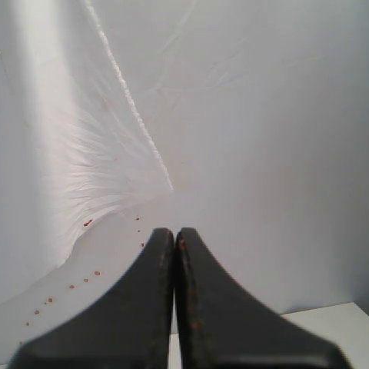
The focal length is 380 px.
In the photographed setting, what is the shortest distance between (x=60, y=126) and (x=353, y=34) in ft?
1.42

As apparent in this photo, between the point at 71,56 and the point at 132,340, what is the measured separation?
51.8 cm

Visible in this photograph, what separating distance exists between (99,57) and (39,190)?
8.16 inches

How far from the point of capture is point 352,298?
65.7 cm

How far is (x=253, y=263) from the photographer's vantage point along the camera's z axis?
621 mm

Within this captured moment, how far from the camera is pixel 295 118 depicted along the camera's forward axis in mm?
568

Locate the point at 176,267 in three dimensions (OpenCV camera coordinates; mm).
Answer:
(-2, 22, 102)

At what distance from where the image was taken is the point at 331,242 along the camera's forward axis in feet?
2.05

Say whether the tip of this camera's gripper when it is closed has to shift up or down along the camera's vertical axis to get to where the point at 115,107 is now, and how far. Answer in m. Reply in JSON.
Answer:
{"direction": "up", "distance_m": 0.141}

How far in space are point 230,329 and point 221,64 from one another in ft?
1.70

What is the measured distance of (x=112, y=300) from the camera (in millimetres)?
75

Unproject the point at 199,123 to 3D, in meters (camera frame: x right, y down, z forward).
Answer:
(0.022, -0.090, 0.558)

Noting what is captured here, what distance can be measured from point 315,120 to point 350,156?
0.08 metres

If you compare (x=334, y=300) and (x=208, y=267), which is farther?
(x=334, y=300)

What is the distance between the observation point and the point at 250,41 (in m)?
0.54

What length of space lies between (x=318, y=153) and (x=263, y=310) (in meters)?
0.55

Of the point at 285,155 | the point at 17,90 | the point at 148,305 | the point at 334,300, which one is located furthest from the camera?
the point at 334,300

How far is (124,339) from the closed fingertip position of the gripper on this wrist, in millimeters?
64

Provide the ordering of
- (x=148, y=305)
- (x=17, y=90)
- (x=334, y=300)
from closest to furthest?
(x=148, y=305), (x=17, y=90), (x=334, y=300)

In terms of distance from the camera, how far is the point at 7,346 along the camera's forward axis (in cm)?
61.0

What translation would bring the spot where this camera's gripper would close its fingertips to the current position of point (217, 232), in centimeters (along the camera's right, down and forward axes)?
(5.6, 4.6, 48.0)

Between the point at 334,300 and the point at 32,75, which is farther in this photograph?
the point at 334,300

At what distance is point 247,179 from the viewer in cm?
58.5

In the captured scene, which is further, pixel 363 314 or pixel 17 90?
pixel 363 314

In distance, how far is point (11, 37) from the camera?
18.89 inches

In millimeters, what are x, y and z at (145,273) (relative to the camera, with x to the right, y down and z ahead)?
(-9, 20, 87)

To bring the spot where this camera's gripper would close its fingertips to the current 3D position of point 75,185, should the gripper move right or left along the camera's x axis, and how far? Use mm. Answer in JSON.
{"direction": "left", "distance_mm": 154}
